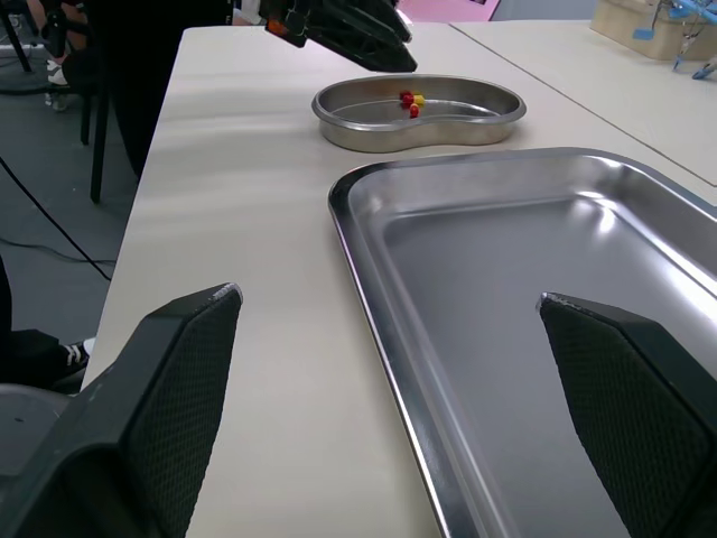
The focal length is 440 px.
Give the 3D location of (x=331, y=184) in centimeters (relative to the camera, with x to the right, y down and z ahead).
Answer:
(-2.0, -6.0, 29.7)

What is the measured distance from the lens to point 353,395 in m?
0.173

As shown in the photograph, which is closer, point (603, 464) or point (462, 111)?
point (603, 464)

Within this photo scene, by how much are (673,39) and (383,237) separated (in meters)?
0.537

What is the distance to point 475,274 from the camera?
0.228 meters

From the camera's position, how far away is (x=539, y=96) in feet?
1.438

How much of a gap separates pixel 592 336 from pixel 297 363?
126mm

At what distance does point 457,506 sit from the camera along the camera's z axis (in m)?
0.120

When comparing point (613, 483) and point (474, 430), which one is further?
point (474, 430)

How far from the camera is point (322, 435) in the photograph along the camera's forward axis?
0.160 meters

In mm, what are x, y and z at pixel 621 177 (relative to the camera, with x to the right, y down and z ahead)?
(167, -62, 279)

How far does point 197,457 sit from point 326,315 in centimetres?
13.1

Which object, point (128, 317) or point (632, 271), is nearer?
point (128, 317)

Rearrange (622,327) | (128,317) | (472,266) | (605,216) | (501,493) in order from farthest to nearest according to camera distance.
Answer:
(605,216), (472,266), (128,317), (501,493), (622,327)

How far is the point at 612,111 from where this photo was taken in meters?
0.414

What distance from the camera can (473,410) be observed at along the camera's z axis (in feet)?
0.549

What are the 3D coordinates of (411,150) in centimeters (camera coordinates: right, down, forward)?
(3.9, -9.3, 33.3)

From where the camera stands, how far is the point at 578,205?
0.919 feet

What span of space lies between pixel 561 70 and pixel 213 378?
56.5cm

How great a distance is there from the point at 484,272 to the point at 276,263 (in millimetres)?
109

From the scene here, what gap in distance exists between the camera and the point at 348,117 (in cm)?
37.8

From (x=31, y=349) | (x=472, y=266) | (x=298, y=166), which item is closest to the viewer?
(x=472, y=266)

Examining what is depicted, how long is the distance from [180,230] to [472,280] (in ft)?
0.548
